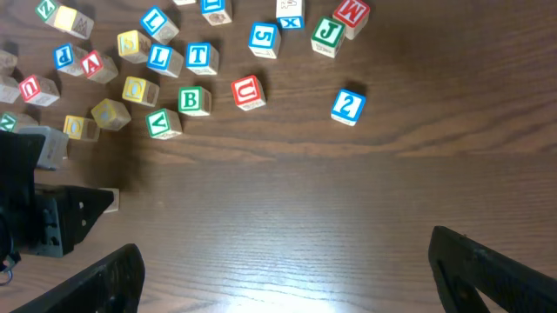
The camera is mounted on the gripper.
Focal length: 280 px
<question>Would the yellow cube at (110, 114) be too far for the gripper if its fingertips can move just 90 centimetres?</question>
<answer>nope</answer>
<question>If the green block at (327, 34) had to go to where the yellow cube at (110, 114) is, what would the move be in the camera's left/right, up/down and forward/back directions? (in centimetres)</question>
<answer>27.3 centimetres left / 8.2 centimetres down / 5.1 centimetres forward</answer>
